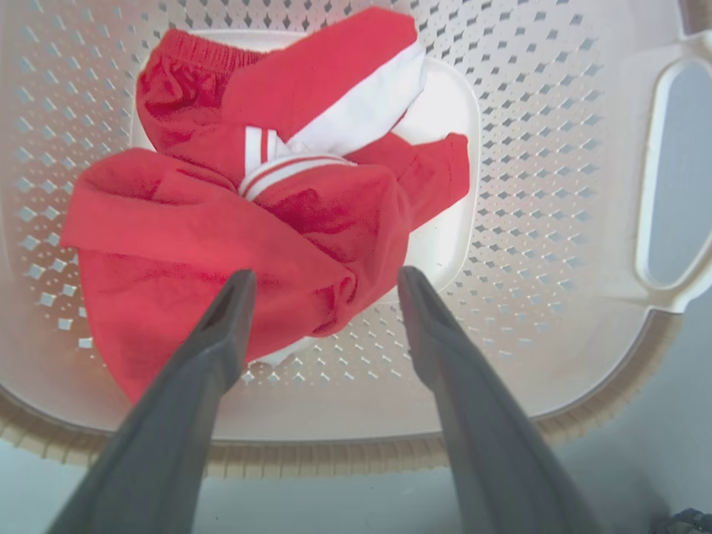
What's the range from the camera to the surface at (597, 143)?
A: 16 inches
B: 8 inches
Answer: B
Along the camera's optical axis, how much farther is the surface at (404, 511) than the surface at (164, 116)? A rough figure will do.
Answer: 5 inches.
Please give distance of the surface at (300, 397) from the surface at (597, 143).
A: 16 inches
B: 8 inches
Answer: B
is the surface at (300, 397) behind the surface at (457, 22) depth-wise
A: No
B: Yes
Answer: A
Find the depth of the surface at (17, 52).
A: 10 inches
B: 5 inches
Answer: B
Determine whether the surface at (265, 99) is located at a distance greater than 4 inches from the camera.
A: Yes
B: No
Answer: A
